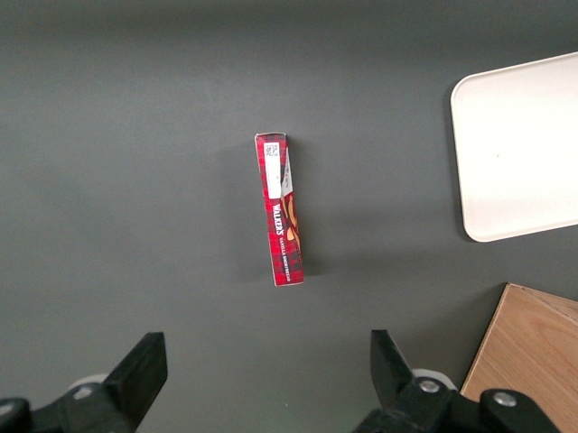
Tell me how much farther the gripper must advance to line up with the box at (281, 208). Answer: 31.5cm.
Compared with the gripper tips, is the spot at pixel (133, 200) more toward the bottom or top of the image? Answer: Top.
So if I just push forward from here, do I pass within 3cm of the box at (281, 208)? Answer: Yes.
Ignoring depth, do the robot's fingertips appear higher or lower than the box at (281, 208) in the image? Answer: Lower.
